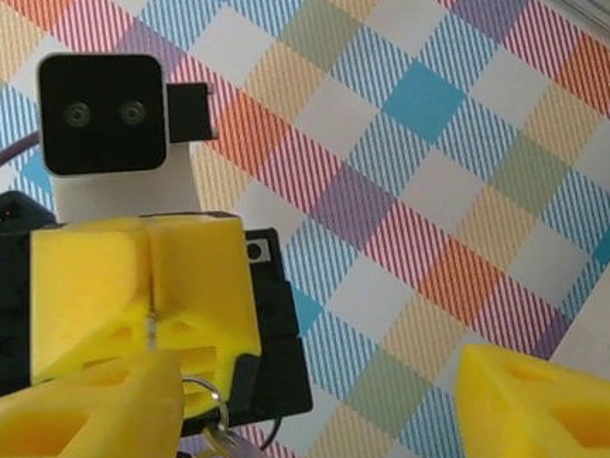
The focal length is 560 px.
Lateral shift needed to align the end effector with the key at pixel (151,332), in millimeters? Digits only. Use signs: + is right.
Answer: -32
